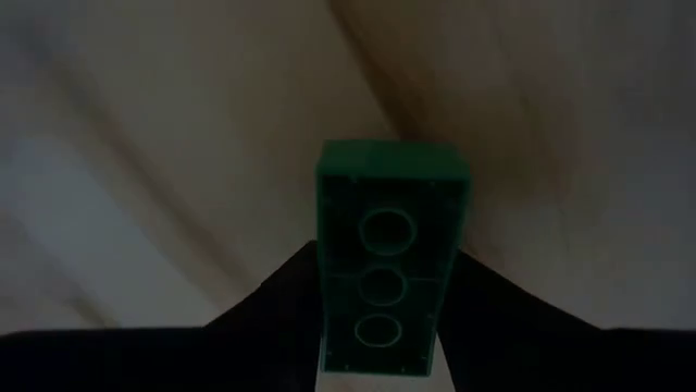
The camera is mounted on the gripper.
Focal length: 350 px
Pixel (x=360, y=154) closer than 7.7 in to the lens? yes
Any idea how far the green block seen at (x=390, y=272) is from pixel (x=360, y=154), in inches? Somewhere around 1.1 in.
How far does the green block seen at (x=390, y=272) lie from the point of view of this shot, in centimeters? Approximately 8.0 cm.
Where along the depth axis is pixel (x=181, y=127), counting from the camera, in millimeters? Maybe 104 mm.
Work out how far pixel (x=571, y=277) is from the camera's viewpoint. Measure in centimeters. About 11.6 cm.
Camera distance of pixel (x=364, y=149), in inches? The camera is 3.3 in from pixel (x=364, y=149).
